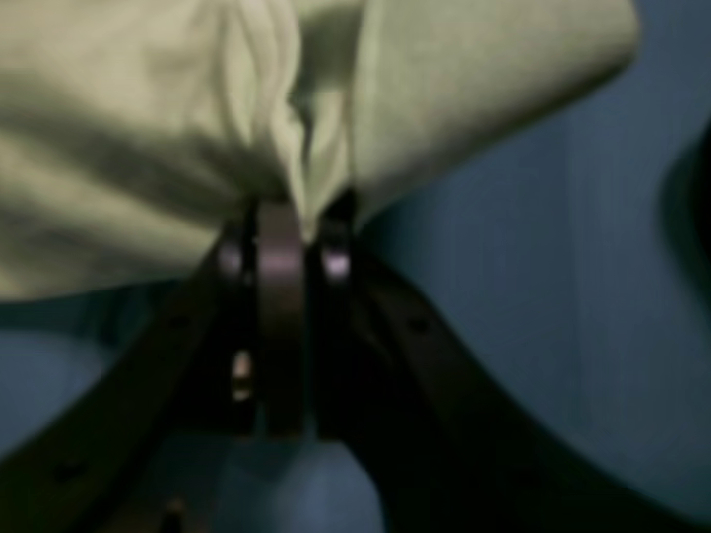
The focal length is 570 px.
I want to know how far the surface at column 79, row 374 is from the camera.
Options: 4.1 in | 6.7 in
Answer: 6.7 in
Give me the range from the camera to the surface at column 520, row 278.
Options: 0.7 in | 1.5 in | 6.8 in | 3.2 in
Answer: 6.8 in
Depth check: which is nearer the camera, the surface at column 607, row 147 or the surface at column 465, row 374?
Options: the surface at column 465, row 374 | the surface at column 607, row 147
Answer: the surface at column 465, row 374
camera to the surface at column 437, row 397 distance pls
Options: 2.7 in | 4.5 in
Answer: 2.7 in
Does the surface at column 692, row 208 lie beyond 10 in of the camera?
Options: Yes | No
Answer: No
